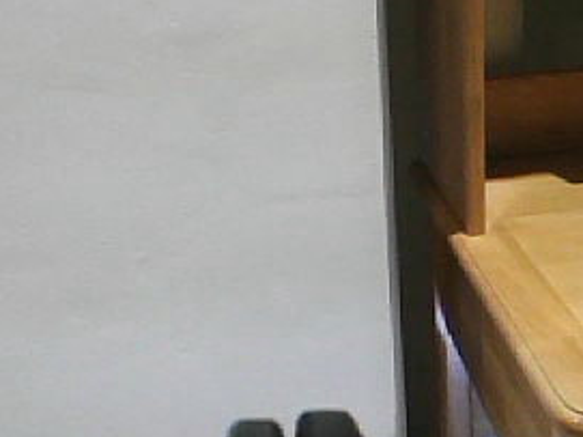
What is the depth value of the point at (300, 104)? 82.4 cm
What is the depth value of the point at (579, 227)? 86.0 cm
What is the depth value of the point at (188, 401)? 90.3 cm
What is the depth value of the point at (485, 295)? 76.1 cm
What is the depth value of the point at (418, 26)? 101.8 cm
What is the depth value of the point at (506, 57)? 108.0 cm
